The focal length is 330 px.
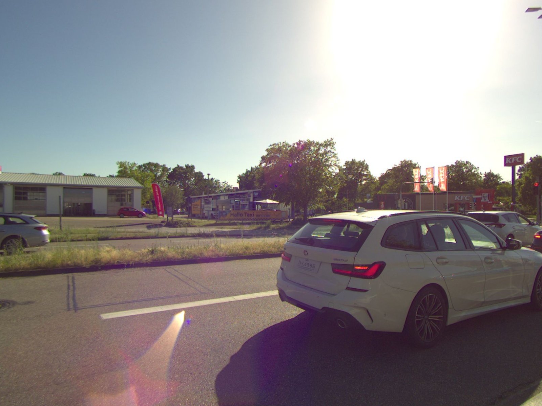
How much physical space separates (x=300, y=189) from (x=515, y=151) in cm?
7482

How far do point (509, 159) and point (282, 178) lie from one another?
76.1m

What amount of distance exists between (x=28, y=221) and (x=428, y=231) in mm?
13066

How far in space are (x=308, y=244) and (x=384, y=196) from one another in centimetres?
7923

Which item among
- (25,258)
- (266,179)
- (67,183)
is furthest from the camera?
(67,183)

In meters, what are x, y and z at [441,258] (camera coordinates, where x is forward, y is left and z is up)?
(3.86, -1.93, -0.61)

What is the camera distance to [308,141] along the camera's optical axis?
1242 inches

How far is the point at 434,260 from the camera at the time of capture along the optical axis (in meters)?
3.82

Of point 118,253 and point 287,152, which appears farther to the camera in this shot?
point 287,152

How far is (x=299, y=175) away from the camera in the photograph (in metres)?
30.8

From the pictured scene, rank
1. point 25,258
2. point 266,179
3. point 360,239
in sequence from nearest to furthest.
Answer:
point 360,239 → point 25,258 → point 266,179

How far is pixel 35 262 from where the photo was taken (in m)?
7.11

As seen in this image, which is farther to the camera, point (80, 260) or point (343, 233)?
point (80, 260)

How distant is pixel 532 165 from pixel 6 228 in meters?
74.2

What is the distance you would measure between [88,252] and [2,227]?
5914 mm

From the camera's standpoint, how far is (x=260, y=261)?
340 inches

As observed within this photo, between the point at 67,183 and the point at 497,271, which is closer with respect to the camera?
the point at 497,271

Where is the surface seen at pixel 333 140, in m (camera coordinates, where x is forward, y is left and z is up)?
(33.55, -6.25, 6.04)

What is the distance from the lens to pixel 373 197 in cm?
7903

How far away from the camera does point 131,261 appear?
7895 mm

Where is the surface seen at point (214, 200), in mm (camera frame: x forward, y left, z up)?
(51184, 8697, 403)

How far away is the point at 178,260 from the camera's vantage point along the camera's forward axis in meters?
8.56

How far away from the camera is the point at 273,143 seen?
104 ft
